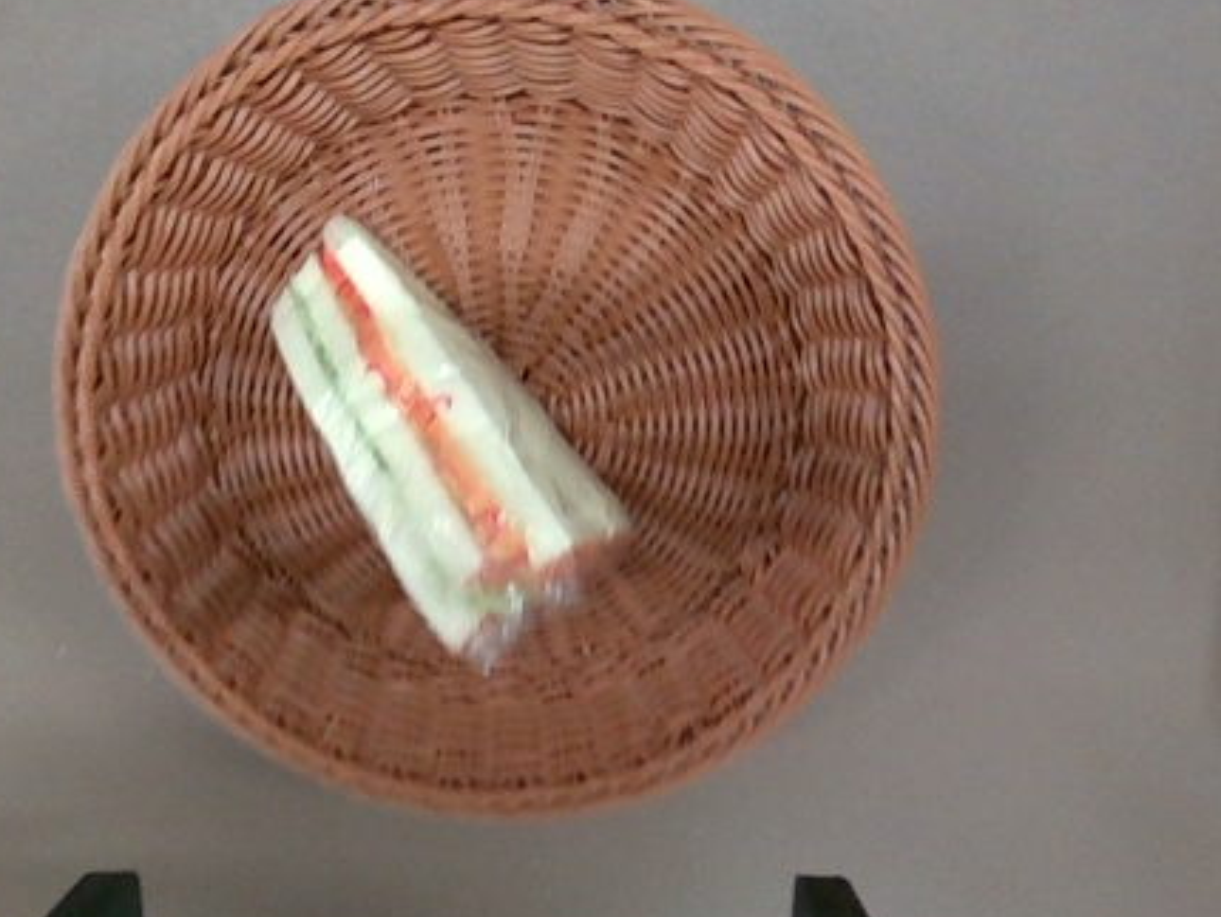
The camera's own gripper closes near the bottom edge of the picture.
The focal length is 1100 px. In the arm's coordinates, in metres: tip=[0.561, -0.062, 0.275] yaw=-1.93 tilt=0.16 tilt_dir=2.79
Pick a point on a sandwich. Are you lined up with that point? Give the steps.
Sandwich: pixel (438, 444)
Spot straight below the gripper: (510, 555)
Offset right in the picture ≈ -0.021 m
Offset up in the picture ≈ 0.025 m
Picture right, in the arm's axes = (cos(yaw), sin(yaw)) = (cos(-1.93), sin(-1.93)) = (-0.352, -0.936)
Picture up, in the arm's axes = (-sin(yaw), cos(yaw)) = (0.936, -0.352)
Move = offset right × picture right + offset up × picture up = -0.021 × (-0.352, -0.936) + 0.025 × (0.936, -0.352) = (0.031, 0.011) m
Target = tip + move = (0.561, -0.062) + (0.031, 0.011) = (0.592, -0.051) m
Length of the move = √(0.031² + 0.011²) = 0.033 m
Lined up (within 0.02 m)? 0.033 ≥ 0.02, so no
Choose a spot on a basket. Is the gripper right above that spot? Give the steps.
Basket: pixel (776, 268)
Spot straight below the gripper: (510, 555)
Offset right in the picture ≈ 0.092 m
Offset up in the picture ≈ 0.067 m
Picture right, in the arm's axes = (cos(yaw), sin(yaw)) = (cos(-1.93), sin(-1.93)) = (-0.352, -0.936)
Picture up, in the arm's axes = (-sin(yaw), cos(yaw)) = (0.936, -0.352)
Move = offset right × picture right + offset up × picture up = 0.092 × (-0.352, -0.936) + 0.067 × (0.936, -0.352) = (0.030, -0.110) m
Target = tip + move = (0.561, -0.062) + (0.030, -0.110) = (0.591, -0.172) m
Length of the move = √(0.030² + (-0.110)²) = 0.114 m
Lined up (within 0.02 m)? 0.114 ≥ 0.02, so no
